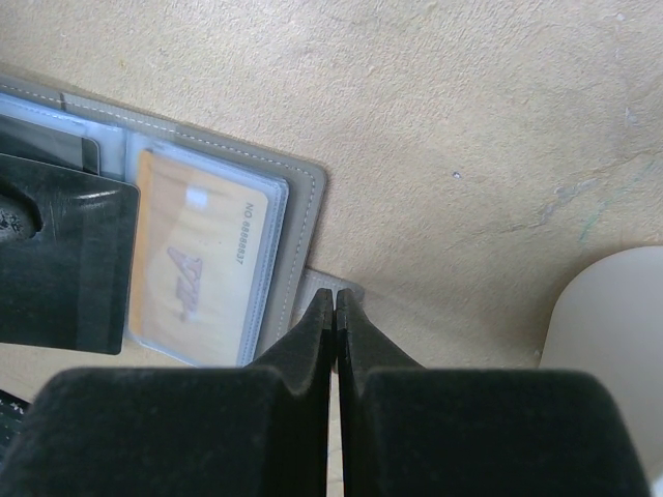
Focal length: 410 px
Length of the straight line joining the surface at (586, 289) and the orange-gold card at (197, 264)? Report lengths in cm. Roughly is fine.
14 cm
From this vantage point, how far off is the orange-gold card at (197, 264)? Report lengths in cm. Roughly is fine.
16 cm
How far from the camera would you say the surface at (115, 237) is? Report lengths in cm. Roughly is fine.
16 cm
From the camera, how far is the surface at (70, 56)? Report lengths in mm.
145 mm
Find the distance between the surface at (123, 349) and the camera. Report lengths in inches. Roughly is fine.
8 in
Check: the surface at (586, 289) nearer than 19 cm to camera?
yep
